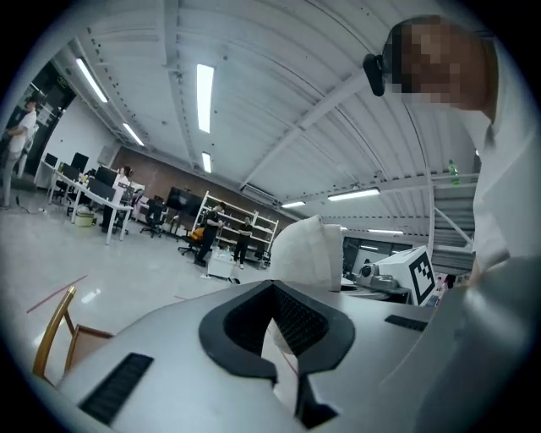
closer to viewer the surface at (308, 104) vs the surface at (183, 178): The surface at (308, 104).
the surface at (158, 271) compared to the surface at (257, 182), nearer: The surface at (158, 271).
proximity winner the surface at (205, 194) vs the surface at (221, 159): The surface at (221, 159).
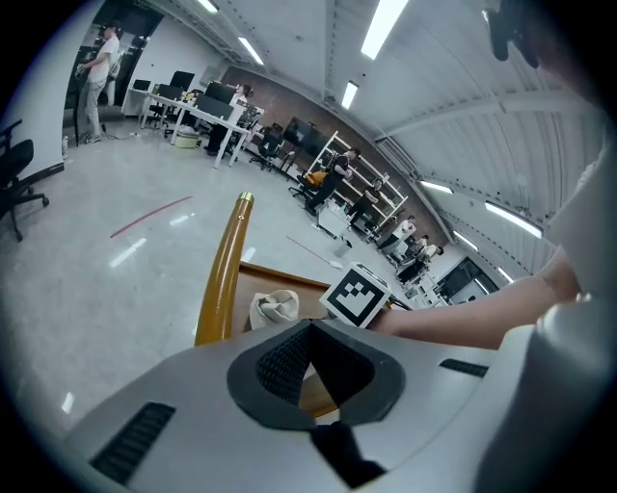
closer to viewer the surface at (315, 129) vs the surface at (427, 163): The surface at (427, 163).
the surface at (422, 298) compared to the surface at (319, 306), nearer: The surface at (319, 306).
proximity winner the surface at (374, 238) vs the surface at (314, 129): The surface at (314, 129).
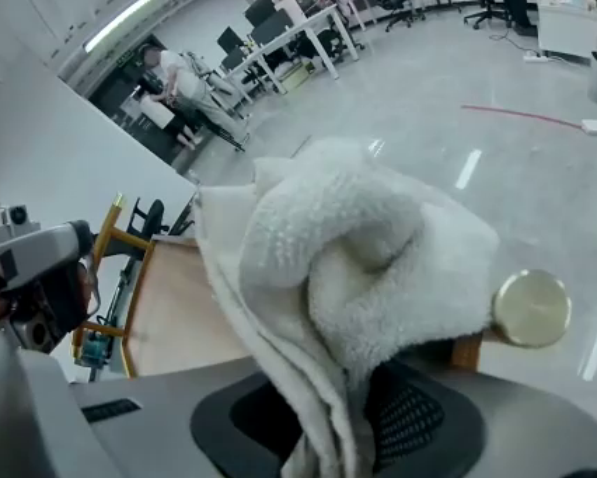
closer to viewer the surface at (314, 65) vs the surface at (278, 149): The surface at (278, 149).
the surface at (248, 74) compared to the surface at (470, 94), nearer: The surface at (470, 94).
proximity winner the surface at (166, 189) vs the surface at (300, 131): The surface at (300, 131).
